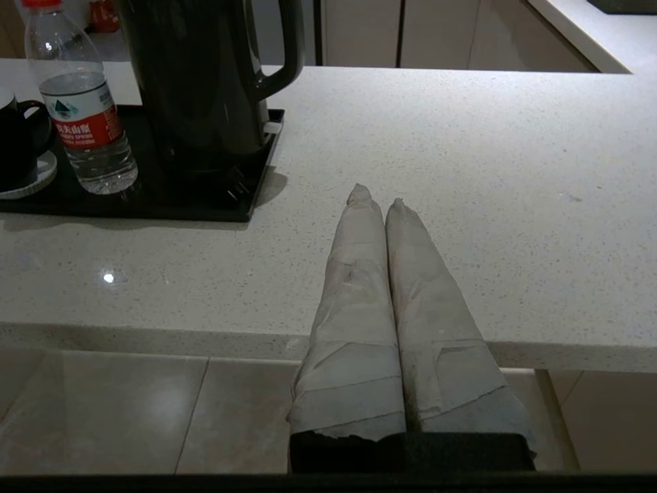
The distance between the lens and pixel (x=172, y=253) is 411 mm.
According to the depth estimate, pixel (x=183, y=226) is 439 mm from the camera.
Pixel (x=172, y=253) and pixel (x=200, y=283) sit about 49 mm from each other.
